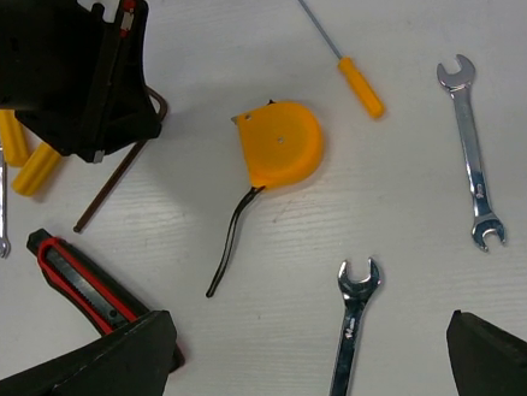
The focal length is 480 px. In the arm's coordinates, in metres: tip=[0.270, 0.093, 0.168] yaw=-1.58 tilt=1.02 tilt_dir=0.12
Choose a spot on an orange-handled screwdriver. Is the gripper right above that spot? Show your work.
Orange-handled screwdriver: at (351, 74)
Spot straight below the gripper: (365, 326)
Offset right in the picture: about -0.004 m
Offset up in the picture: about 0.174 m
Picture right, in the arm's axes = (cos(yaw), sin(yaw)) = (cos(-1.58), sin(-1.58)) = (-0.009, -1.000)
Picture up, in the arm's axes = (-sin(yaw), cos(yaw)) = (1.000, -0.009)
Move = offset right * picture right + offset up * picture up = -0.004 * (-0.009, -1.000) + 0.174 * (1.000, -0.009) = (0.174, 0.002) m
Goal = tip + move = (0.270, 0.093) + (0.174, 0.002) = (0.444, 0.095) m
Distance to move = sqrt(0.174^2 + 0.002^2) = 0.174 m
Lined up (within 0.02 m)? 0.174 >= 0.02, so no
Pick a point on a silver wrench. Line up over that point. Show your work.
Silver wrench: at (343, 373)
Spot straight below the gripper: (365, 326)
Offset right in the picture: about -0.015 m
Offset up in the picture: about -0.031 m
Picture right, in the arm's axes = (cos(yaw), sin(yaw)) = (cos(-1.58), sin(-1.58)) = (-0.009, -1.000)
Picture up, in the arm's axes = (-sin(yaw), cos(yaw)) = (1.000, -0.009)
Move = offset right * picture right + offset up * picture up = -0.015 * (-0.009, -1.000) + (-0.031) * (1.000, -0.009) = (-0.031, 0.015) m
Goal = tip + move = (0.270, 0.093) + (-0.031, 0.015) = (0.239, 0.108) m
Distance to move = sqrt((-0.031)^2 + 0.015^2) = 0.034 m
Lined up before the move (within 0.02 m)? 0.034 >= 0.02, so no
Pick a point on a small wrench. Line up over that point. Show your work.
Small wrench: at (0, 199)
Spot straight below the gripper: (365, 326)
Offset right in the picture: about -0.299 m
Offset up in the picture: about 0.105 m
Picture right, in the arm's axes = (cos(yaw), sin(yaw)) = (cos(-1.58), sin(-1.58)) = (-0.009, -1.000)
Picture up, in the arm's axes = (-sin(yaw), cos(yaw)) = (1.000, -0.009)
Move = offset right * picture right + offset up * picture up = -0.299 * (-0.009, -1.000) + 0.105 * (1.000, -0.009) = (0.108, 0.298) m
Goal = tip + move = (0.270, 0.093) + (0.108, 0.298) = (0.378, 0.391) m
Distance to move = sqrt(0.108^2 + 0.298^2) = 0.317 m
Lined up before the move (within 0.02 m)? 0.317 >= 0.02, so no
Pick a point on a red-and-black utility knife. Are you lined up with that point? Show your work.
Red-and-black utility knife: at (77, 283)
Spot straight below the gripper: (365, 326)
Offset right in the picture: about -0.208 m
Offset up in the picture: about 0.032 m
Picture right, in the arm's axes = (cos(yaw), sin(yaw)) = (cos(-1.58), sin(-1.58)) = (-0.009, -1.000)
Picture up, in the arm's axes = (-sin(yaw), cos(yaw)) = (1.000, -0.009)
Move = offset right * picture right + offset up * picture up = -0.208 * (-0.009, -1.000) + 0.032 * (1.000, -0.009) = (0.034, 0.208) m
Goal = tip + move = (0.270, 0.093) + (0.034, 0.208) = (0.304, 0.301) m
Distance to move = sqrt(0.034^2 + 0.208^2) = 0.211 m
Lined up (within 0.02 m)? 0.211 >= 0.02, so no
